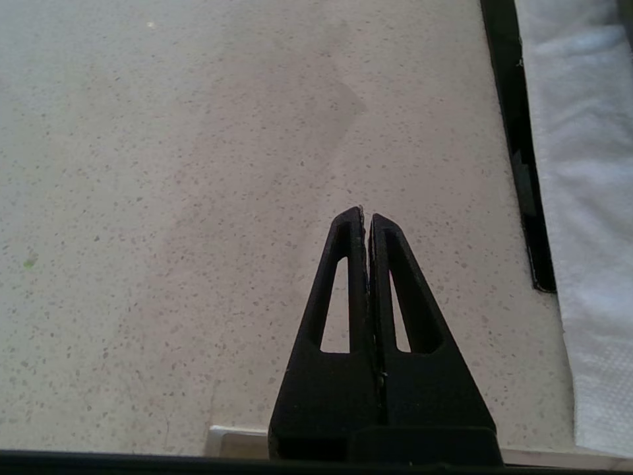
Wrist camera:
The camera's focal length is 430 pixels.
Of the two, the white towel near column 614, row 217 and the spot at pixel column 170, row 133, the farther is the spot at pixel column 170, row 133.
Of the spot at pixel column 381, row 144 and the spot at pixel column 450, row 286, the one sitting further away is the spot at pixel column 381, row 144.
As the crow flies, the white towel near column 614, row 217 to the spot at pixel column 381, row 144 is 17.4 cm.
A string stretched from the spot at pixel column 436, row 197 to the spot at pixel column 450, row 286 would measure 6.9 cm.
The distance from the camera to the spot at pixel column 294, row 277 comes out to 30.4 cm.
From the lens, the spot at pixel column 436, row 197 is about 32.0 cm away.
